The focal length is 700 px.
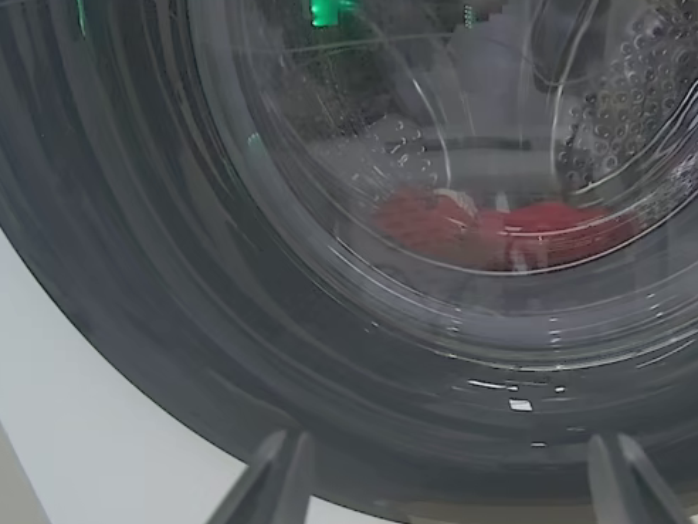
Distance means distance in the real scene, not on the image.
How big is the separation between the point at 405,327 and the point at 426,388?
0.033 m

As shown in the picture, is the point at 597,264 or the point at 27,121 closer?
the point at 27,121

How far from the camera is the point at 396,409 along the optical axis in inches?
12.60

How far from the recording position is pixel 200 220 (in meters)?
0.316

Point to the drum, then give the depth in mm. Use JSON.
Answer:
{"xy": [661, 81], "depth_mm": 339}

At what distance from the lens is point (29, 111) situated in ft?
0.919

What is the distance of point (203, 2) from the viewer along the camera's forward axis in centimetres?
31.0

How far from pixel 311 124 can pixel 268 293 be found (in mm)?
83

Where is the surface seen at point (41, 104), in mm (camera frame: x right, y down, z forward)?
(-110, -55, 283)

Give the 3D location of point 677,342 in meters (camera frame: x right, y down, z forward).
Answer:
(0.158, 0.038, 0.313)

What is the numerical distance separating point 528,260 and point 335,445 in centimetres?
15.6

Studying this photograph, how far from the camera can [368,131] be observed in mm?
358

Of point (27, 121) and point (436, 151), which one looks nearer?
point (27, 121)

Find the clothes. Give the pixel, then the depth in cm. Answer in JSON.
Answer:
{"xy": [491, 230], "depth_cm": 38.4}

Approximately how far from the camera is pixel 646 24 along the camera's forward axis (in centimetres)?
32.9

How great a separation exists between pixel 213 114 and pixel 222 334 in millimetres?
94

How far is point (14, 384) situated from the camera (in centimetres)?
36.8

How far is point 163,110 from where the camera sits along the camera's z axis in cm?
31.1
